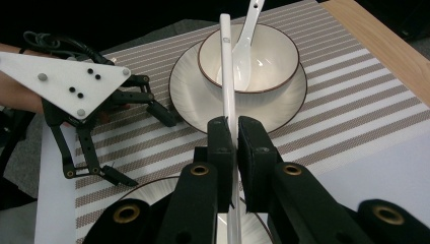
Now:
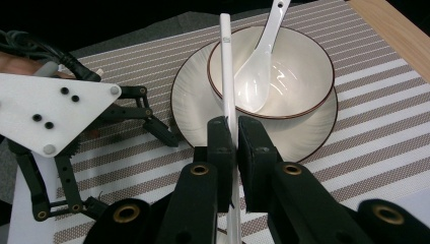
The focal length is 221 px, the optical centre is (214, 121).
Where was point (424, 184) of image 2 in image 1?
[379, 147]
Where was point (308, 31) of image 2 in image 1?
[284, 28]
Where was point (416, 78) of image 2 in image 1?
[376, 64]
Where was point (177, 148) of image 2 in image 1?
[176, 128]
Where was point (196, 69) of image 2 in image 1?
[189, 63]
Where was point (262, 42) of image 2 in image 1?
[242, 37]
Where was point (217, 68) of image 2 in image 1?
[206, 60]
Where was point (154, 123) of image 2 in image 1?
[156, 105]
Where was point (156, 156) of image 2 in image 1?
[158, 135]
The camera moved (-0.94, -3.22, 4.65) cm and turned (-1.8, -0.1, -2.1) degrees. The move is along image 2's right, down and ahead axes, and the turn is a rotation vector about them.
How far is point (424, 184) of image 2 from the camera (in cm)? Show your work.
Match in image 1: (379, 147)
Lens distortion: small
Without the rotation = (379, 147) rotated by (1.8, 0.1, 2.1) degrees = (378, 146)
Shift in x = 378 - 424 = -46 px
Pixels from centre = 378 - 214 = 164 px
Depth = (focal length * move right - pixels from centre * move ahead) / shift = (221 * (-0.94) - 164 * 4.65) / (-46) = (-207.74 - 762.6) / (-46) = -970.34 / (-46) = 21.1 cm
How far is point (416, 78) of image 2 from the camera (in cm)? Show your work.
Match in image 1: (376, 64)
Lens distortion: small
Without the rotation = (376, 64) rotated by (1.8, 0.1, 2.1) degrees = (380, 63)
Shift in x = 380 - 416 = -36 px
Pixels from centre = 380 - 214 = 166 px
Depth = (focal length * move right - pixels from centre * move ahead) / shift = (221 * (-0.94) - 166 * 4.65) / (-36) = (-207.74 - 771.9) / (-36) = -979.64 / (-36) = 27.2 cm
